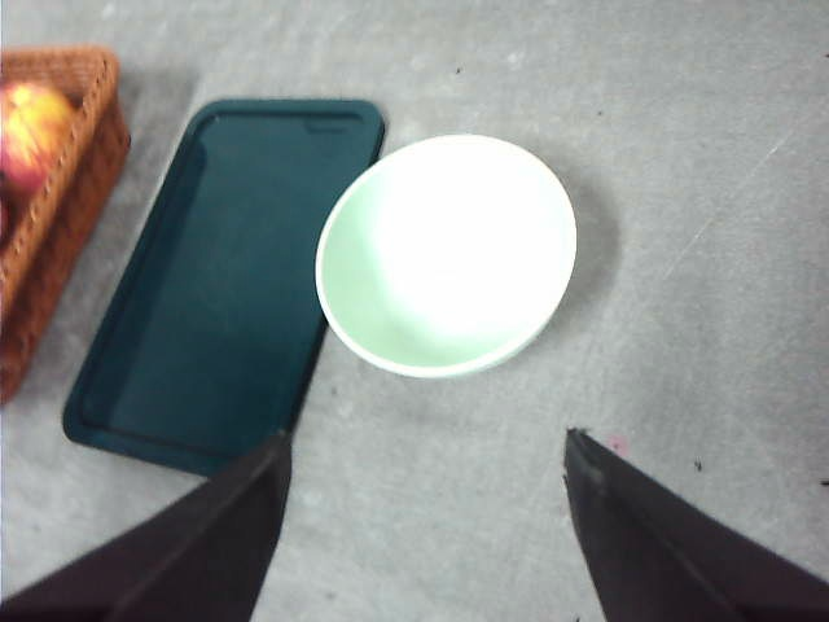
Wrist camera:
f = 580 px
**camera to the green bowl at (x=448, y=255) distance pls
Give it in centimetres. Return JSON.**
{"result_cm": 36.3}

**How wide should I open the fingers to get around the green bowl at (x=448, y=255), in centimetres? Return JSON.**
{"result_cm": 13.7}

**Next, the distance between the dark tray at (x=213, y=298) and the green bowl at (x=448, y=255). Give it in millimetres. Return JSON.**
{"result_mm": 159}

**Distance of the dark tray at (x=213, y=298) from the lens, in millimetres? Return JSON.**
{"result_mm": 388}

